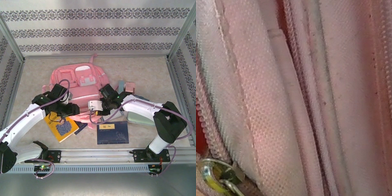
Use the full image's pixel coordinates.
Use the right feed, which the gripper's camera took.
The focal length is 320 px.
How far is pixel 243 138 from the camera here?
3.21 inches

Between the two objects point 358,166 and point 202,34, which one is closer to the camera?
point 202,34

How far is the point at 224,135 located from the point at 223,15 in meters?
0.03

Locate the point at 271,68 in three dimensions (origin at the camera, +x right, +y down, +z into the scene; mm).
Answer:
(-6, -8, 83)

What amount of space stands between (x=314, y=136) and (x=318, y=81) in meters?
0.02

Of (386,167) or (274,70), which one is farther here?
(386,167)

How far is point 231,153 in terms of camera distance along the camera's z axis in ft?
0.28

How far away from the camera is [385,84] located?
0.11 meters

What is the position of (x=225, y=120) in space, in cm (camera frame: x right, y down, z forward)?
(-1.8, 0.6, 8.2)

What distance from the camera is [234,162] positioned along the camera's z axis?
84mm

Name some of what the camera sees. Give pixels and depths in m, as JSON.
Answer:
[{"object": "metal slider", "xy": [224, 176], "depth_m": 0.083}]

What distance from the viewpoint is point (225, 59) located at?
0.08 meters

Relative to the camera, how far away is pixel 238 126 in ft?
0.27

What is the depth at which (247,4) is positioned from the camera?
79 millimetres

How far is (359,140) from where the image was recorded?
10.7 cm

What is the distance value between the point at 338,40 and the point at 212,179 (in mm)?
55

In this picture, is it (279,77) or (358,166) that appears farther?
(358,166)
